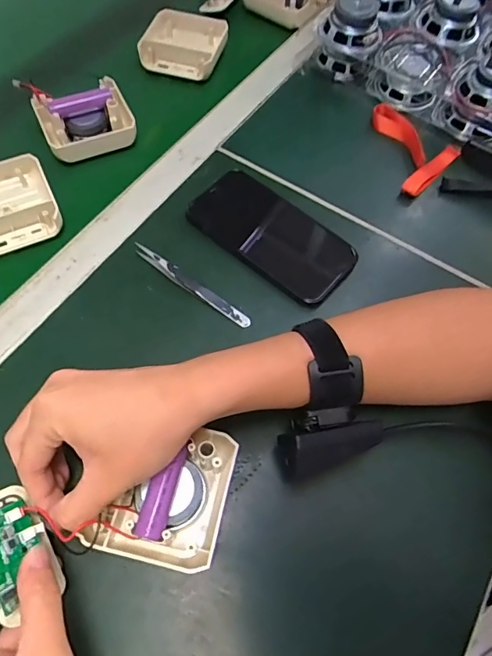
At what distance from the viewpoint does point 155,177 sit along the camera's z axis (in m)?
0.464

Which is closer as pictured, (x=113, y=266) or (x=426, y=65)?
(x=113, y=266)

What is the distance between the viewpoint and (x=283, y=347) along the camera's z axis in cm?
29.1

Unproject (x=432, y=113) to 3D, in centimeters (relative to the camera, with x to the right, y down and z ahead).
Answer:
(22.0, -25.3, 53.2)

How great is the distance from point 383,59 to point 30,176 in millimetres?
416

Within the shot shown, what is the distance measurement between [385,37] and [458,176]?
0.195 metres

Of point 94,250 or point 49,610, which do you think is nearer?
point 49,610

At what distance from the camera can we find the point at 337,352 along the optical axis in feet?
0.960

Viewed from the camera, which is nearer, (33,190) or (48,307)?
(48,307)

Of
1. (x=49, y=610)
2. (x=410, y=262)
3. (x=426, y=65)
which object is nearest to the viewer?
(x=49, y=610)

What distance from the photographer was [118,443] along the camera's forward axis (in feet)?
0.846

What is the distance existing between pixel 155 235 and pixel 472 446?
12.74 inches

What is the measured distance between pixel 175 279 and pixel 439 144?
0.330 meters

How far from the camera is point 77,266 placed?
412mm

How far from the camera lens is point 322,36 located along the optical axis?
0.527 m

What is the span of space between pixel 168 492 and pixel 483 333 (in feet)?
0.805

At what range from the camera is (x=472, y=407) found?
0.344 m

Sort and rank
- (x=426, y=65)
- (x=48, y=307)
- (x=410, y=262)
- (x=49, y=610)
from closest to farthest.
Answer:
(x=49, y=610) → (x=48, y=307) → (x=410, y=262) → (x=426, y=65)

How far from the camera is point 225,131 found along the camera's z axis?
1.626 feet

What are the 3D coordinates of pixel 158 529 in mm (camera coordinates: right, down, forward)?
(-55, 126, 283)

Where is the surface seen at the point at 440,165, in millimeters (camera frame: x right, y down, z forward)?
(207, -172, 478)

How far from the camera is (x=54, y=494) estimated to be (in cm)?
28.9

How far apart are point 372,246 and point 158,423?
29.0cm
